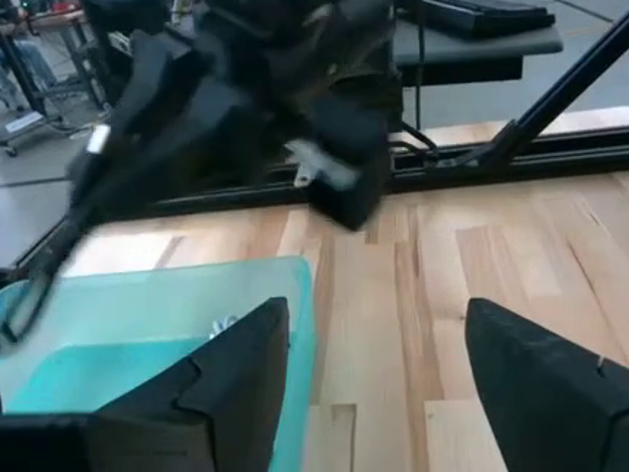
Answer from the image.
point column 37, row 105 z distance from camera (inches): 152.2
3D distance between point column 294, row 83 and point column 67, row 366 (inches): 12.2
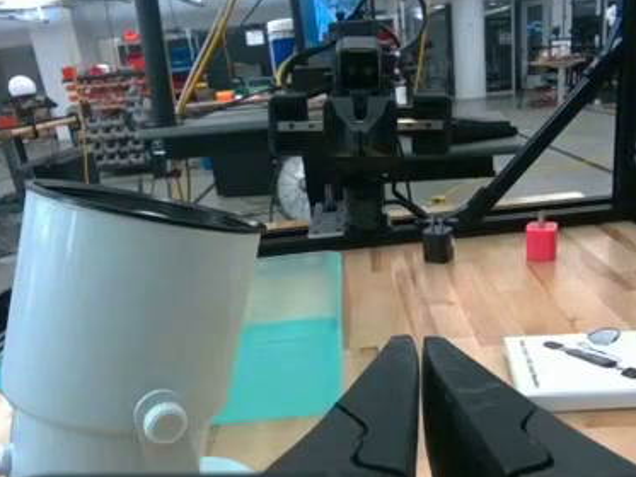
point column 326, row 346 z distance from camera (inches): 18.5
3D distance between point column 0, row 227 and point column 621, row 200 (inches): 157.2
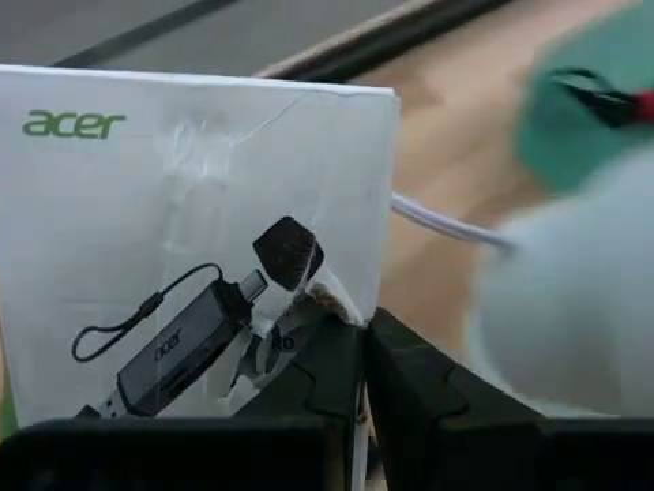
point column 221, row 130 z distance from camera (inches): 3.9
3D distance between point column 540, row 41 and point column 221, row 130 (inches): 13.1
